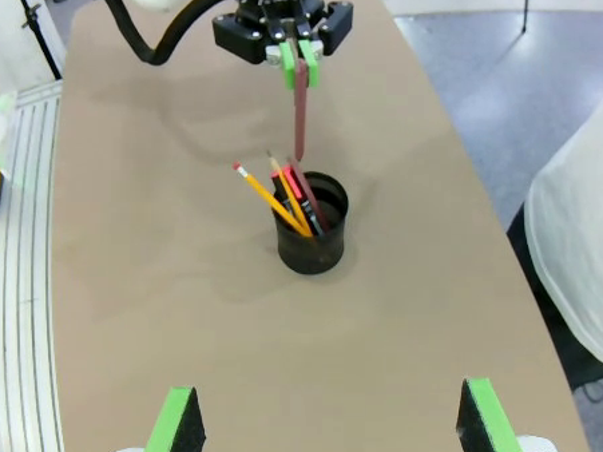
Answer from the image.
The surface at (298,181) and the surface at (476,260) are twenty-five centimetres apart.
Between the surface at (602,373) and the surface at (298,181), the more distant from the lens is the surface at (602,373).
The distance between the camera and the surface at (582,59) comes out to two hundred sixteen centimetres.
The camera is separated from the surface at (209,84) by seventy-five centimetres.
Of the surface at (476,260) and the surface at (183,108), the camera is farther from the surface at (183,108).
